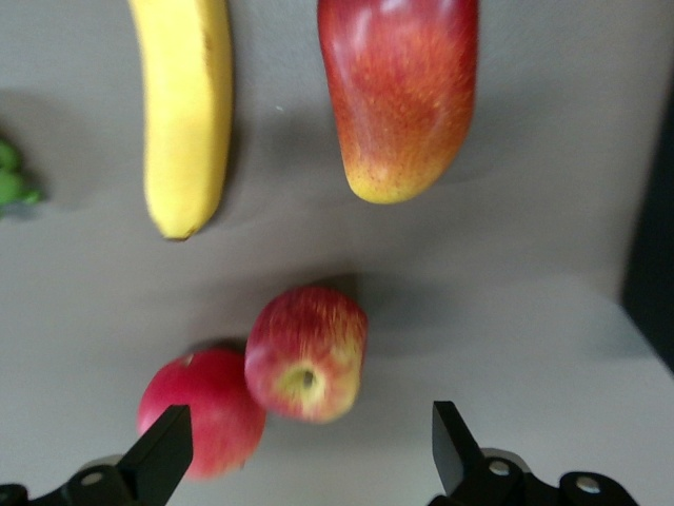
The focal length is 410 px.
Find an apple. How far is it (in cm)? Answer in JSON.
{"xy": [306, 353], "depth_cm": 20.5}
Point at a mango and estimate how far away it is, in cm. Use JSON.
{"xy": [400, 95], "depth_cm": 15.4}
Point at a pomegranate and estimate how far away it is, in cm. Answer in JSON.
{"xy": [205, 412], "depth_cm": 23.1}
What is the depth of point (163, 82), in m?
0.174
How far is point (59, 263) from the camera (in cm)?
25.8
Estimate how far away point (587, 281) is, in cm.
24.9
